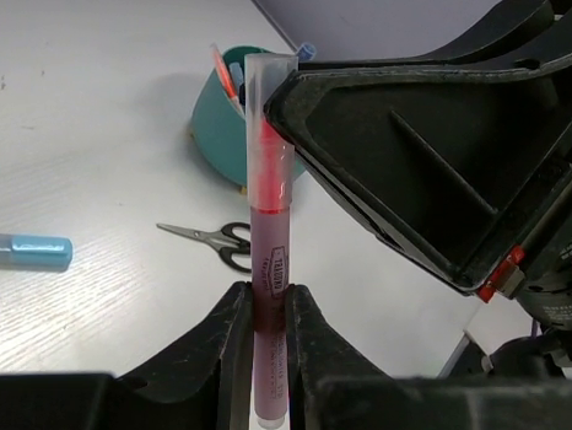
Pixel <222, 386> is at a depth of 8 centimeters.
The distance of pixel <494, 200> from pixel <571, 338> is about 14 centimeters.
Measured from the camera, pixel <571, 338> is 24 centimeters away.
